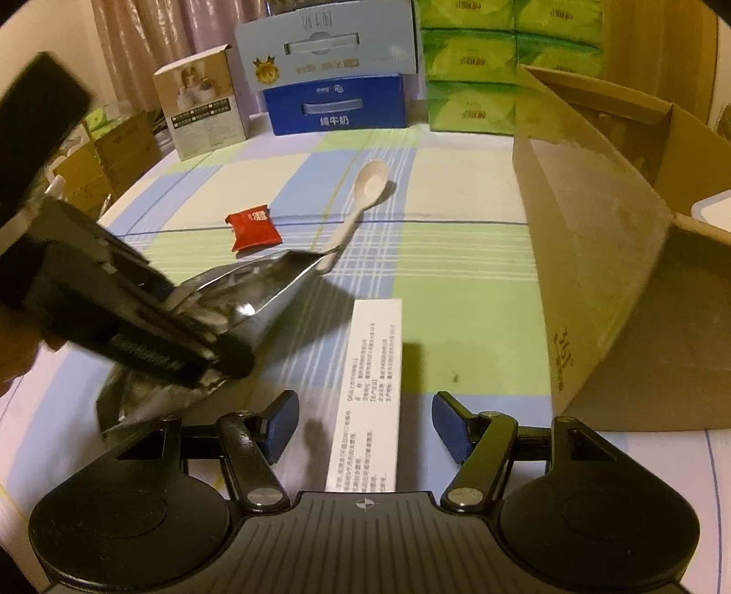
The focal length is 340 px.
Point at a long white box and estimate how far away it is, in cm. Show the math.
Position in the image: (369, 388)
Opposite edges: (340, 394), (400, 397)
Span in pixels = √((400 - 340)² + (397 - 394)²) = 60 px
Real span ≈ 2.2 cm
Distance from the camera = focal length × real span / span in pixels = 340 × 2.2 / 60 = 12.5 cm
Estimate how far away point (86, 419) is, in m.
0.19
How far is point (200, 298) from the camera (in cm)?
17.3
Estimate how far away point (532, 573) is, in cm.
3.6
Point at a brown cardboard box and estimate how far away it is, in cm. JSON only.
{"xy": [594, 283], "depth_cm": 12.3}
